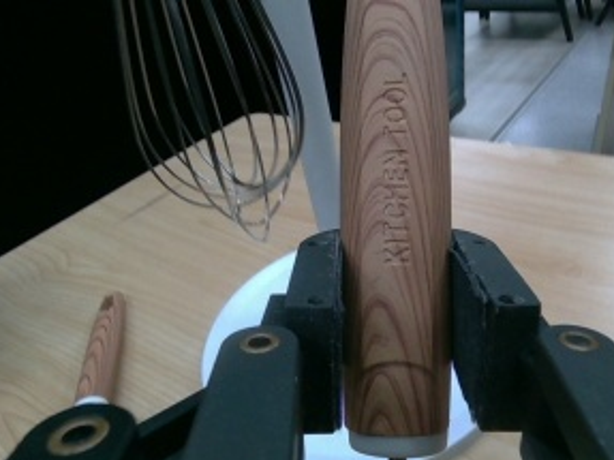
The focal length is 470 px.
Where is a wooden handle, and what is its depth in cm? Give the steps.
Position in the image: (394, 108)
Edges: (341, 228), (450, 228)
Span in pixels = 450 - 341 = 109 px
True span ≈ 2.2 cm
Distance from the camera = focal length * true span / span in pixels = 470 * 2.2 / 109 = 9.5 cm
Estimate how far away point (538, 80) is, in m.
2.369
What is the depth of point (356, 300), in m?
0.093
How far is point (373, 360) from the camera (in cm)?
9.0
